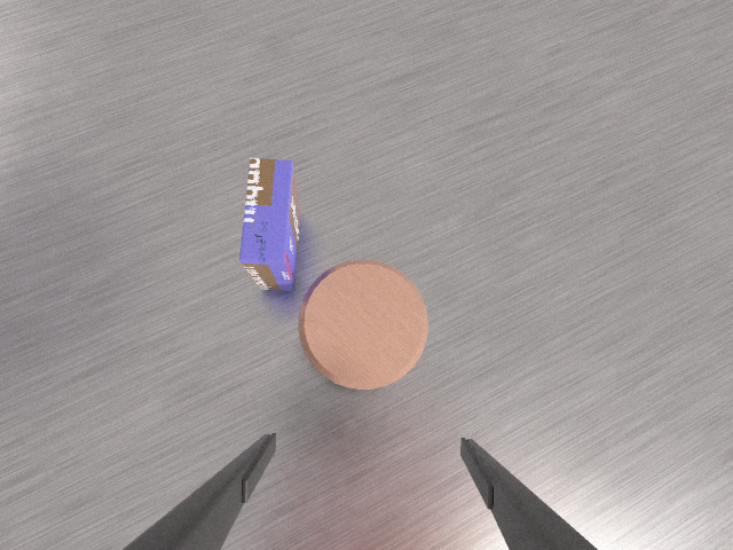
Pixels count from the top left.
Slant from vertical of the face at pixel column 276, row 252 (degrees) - 90 degrees
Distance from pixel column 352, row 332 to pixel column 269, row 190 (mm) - 101 mm
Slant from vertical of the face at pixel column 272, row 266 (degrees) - 1 degree
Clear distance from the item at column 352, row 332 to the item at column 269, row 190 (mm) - 12 mm
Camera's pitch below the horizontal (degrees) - 76 degrees
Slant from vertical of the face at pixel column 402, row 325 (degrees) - 90 degrees
